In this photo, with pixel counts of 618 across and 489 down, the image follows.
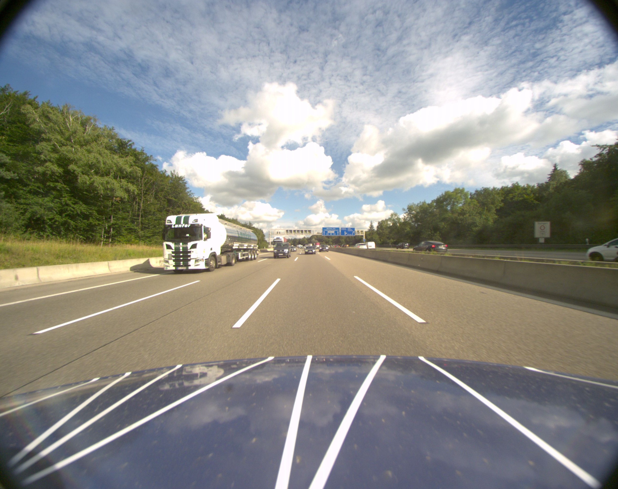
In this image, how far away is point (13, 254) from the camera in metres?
12.6

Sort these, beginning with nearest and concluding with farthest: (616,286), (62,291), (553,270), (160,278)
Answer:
(616,286) < (553,270) < (62,291) < (160,278)

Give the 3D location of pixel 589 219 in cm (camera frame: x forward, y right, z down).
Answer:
(2747, 3533, -342)

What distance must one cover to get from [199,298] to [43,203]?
28774mm

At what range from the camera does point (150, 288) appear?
9.28 meters

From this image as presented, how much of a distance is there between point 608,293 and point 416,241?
215ft

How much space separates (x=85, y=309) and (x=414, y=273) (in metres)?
12.9

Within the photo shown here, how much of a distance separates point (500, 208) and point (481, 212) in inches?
1195

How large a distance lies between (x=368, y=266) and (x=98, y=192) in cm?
3441

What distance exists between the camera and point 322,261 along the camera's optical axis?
20636 mm

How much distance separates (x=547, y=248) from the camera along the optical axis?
26.5 m

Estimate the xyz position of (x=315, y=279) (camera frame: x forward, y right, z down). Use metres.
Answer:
(10.44, 0.27, 1.55)

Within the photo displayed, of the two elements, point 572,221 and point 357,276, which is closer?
point 357,276

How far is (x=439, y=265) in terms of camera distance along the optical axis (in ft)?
36.0

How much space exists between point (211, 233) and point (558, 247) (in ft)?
115

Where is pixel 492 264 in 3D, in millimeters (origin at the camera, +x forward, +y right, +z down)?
(7765, 6533, 643)

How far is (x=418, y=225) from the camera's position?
63298 millimetres

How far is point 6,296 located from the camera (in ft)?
27.3

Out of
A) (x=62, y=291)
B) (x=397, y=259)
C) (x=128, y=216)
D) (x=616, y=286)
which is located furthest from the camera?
(x=128, y=216)

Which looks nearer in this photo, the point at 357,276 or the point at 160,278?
the point at 357,276

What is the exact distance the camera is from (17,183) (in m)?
20.1

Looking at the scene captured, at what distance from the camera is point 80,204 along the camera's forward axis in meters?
25.3

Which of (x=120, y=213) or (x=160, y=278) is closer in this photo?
(x=160, y=278)
